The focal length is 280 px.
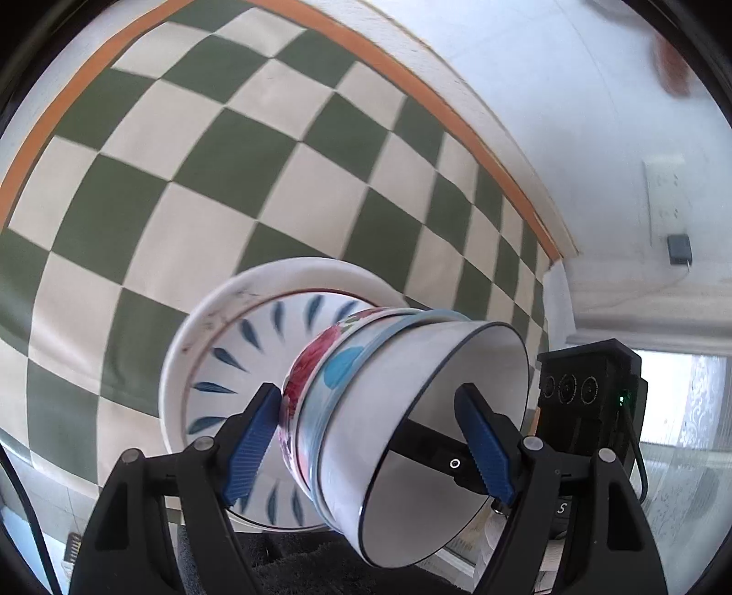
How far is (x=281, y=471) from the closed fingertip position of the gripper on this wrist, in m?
0.113

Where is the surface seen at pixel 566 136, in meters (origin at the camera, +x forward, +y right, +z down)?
(0.284, 0.297, -0.259)

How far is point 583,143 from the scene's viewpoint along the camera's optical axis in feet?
0.908

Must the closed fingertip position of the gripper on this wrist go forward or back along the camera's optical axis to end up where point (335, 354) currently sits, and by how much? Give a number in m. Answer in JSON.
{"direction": "back", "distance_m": 0.028}

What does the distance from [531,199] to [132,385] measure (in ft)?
2.049

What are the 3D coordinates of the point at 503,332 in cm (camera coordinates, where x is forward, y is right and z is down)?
(11.6, 6.0, 1.0)

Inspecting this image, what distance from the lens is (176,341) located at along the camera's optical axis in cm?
12.4

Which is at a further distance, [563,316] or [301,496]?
[563,316]

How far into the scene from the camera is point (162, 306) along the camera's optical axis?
149 mm

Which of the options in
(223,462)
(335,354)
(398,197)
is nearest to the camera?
(223,462)

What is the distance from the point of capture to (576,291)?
0.563 meters

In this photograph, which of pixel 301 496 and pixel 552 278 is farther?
pixel 552 278

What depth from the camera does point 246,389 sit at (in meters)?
0.165

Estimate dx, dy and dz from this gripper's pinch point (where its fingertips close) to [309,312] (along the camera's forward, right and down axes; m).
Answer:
(0.047, -0.037, -0.032)

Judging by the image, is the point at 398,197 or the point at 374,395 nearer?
the point at 374,395

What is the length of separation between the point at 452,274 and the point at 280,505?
0.931 ft

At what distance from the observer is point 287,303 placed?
0.527 ft

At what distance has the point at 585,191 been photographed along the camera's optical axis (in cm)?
36.6

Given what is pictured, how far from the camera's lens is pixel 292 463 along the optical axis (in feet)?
0.325

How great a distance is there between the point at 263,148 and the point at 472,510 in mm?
278

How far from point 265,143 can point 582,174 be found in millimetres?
481

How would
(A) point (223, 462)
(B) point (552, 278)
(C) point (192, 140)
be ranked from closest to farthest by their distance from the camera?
(A) point (223, 462)
(C) point (192, 140)
(B) point (552, 278)

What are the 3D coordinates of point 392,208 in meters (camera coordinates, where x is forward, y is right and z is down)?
(0.257, 0.023, -0.095)

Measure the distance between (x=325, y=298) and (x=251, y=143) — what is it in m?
0.138

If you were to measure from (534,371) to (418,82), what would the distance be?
528 mm

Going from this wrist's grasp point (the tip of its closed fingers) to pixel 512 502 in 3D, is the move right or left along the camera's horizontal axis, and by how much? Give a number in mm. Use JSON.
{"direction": "right", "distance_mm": 39}

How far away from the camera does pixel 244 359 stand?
0.521 feet
